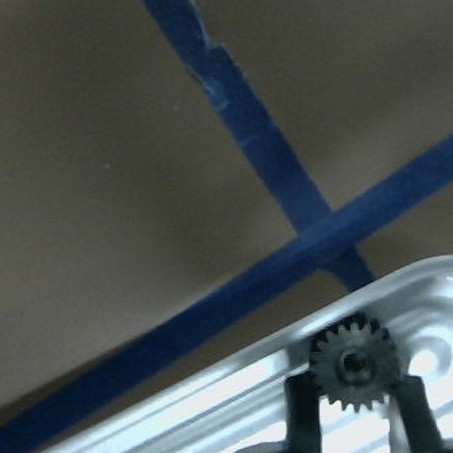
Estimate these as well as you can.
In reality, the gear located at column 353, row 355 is 2 centimeters wide.
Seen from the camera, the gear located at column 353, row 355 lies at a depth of 15 centimeters.
